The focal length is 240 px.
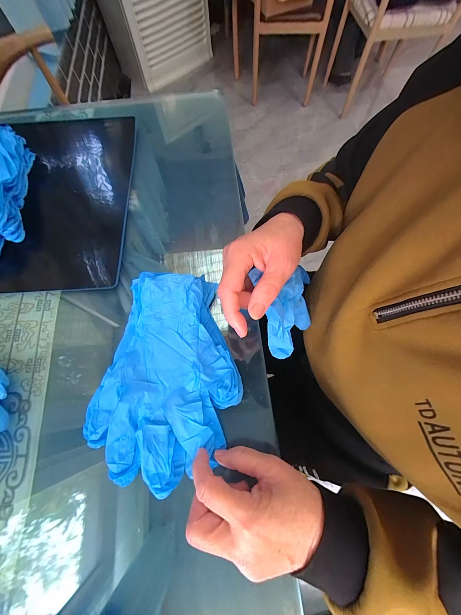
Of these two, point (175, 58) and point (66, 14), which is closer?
point (66, 14)

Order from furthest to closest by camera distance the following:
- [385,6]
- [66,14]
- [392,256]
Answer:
[385,6] → [66,14] → [392,256]

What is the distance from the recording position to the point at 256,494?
0.206 m

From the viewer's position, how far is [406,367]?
196 millimetres

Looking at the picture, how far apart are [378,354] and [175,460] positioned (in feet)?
0.757

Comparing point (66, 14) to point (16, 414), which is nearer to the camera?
point (16, 414)

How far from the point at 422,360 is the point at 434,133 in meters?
0.178

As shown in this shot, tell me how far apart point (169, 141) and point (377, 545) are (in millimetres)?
2476

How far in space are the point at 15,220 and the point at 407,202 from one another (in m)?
0.504

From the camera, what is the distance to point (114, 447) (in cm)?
25.3

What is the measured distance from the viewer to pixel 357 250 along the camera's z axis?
0.255 metres

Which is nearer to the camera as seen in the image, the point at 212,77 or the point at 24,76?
the point at 24,76

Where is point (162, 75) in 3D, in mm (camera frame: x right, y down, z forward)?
(-443, -1505, 1536)

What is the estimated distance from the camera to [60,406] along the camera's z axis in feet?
3.249

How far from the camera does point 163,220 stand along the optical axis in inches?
80.80

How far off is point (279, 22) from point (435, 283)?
5.419 feet

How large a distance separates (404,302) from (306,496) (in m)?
0.186

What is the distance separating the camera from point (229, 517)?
0.196 m

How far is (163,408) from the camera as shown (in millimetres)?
260

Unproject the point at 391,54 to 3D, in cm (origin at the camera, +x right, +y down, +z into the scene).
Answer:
(102.6, -161.5, 149.7)

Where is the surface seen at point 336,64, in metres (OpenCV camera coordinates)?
(0.679, -1.561, 1.511)

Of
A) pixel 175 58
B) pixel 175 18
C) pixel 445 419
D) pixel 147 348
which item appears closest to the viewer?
pixel 445 419

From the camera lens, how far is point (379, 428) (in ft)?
0.751
